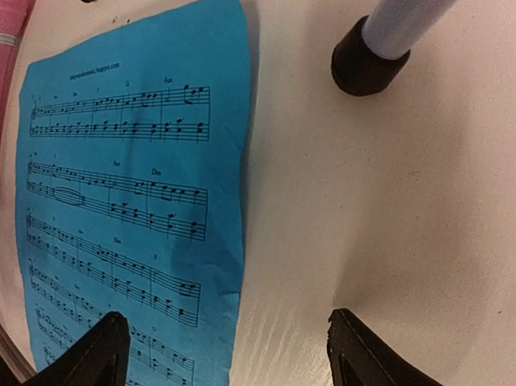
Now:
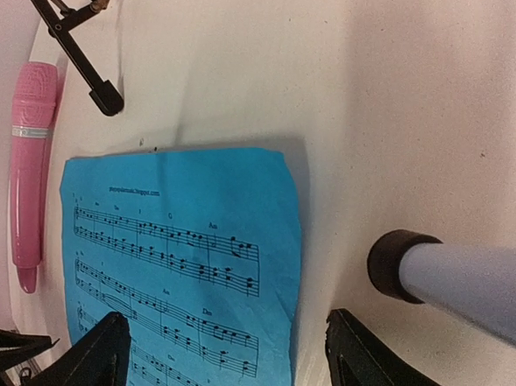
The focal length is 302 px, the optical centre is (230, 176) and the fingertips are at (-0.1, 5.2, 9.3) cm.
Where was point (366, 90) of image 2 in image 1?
out of view
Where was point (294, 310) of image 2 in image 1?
[244, 139]
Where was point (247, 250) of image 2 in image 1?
[199, 95]
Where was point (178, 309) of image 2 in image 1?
[127, 179]
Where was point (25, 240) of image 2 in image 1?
out of view
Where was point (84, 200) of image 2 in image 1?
[43, 98]
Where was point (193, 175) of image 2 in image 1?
[154, 39]
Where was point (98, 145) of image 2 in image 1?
[63, 42]
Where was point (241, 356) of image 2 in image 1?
[189, 217]
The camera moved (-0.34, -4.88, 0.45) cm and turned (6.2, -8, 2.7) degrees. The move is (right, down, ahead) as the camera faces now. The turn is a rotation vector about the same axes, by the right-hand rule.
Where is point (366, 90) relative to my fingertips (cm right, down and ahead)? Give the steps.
Same point in image 1: out of view, so can't triangulate
Estimated depth ~ 9.4 cm
Right of the camera ~ 4.7 cm
Down from the camera ~ -3.0 cm
From the fingertips = (right, down, depth) - fingertips = (4.7, -3.0, 9.4) - (-0.1, 5.2, 9.3) = (4.8, -8.2, 0.1) cm
Between the fingers? no
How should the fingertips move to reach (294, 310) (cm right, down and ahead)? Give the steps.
Same point in image 1: (244, 139)
Lens distortion: too large to triangulate
Estimated depth ~ 10.5 cm
Right of the camera ~ 2.4 cm
Down from the camera ~ 5.1 cm
From the fingertips = (right, down, depth) - fingertips = (2.4, 5.1, 10.5) - (-0.1, 5.2, 9.3) = (2.5, -0.1, 1.2) cm
Between the fingers? maybe
